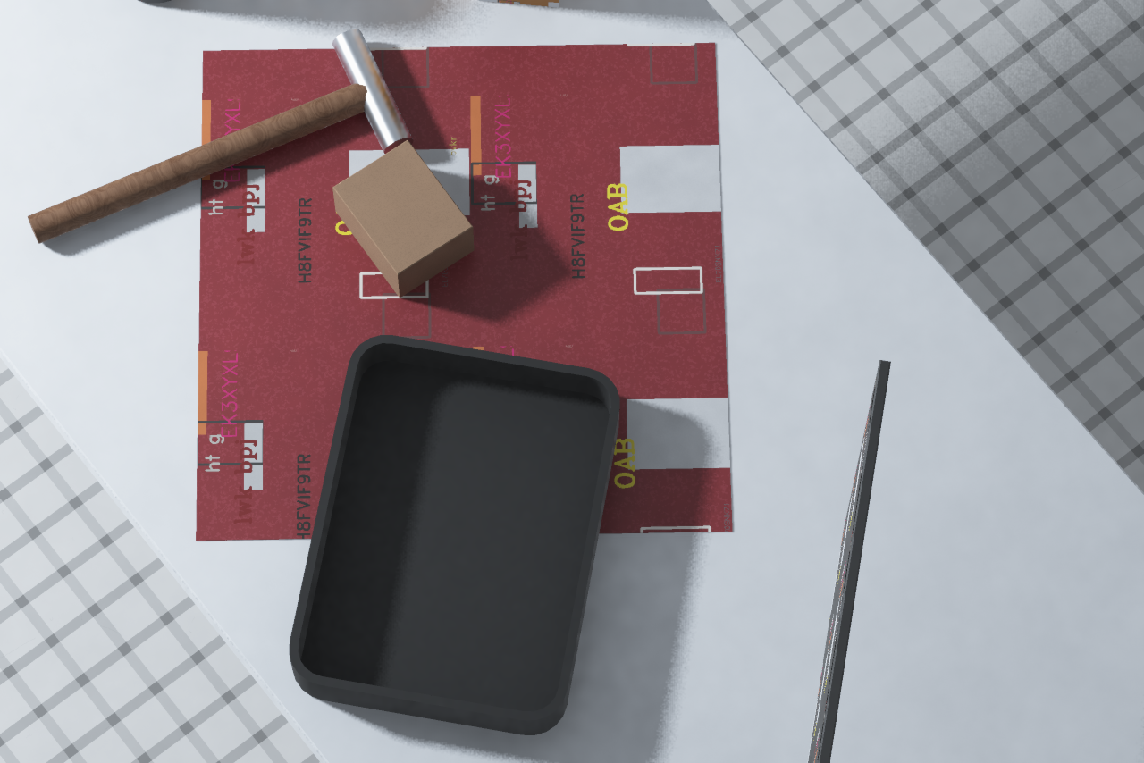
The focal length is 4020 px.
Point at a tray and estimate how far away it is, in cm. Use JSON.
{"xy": [456, 535], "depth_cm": 325.8}
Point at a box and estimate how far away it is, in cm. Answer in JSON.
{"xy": [403, 218], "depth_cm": 330.3}
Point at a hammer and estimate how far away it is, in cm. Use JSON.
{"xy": [243, 144], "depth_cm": 335.6}
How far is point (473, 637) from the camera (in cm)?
322.7
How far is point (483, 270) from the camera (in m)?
3.34
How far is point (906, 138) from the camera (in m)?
4.08
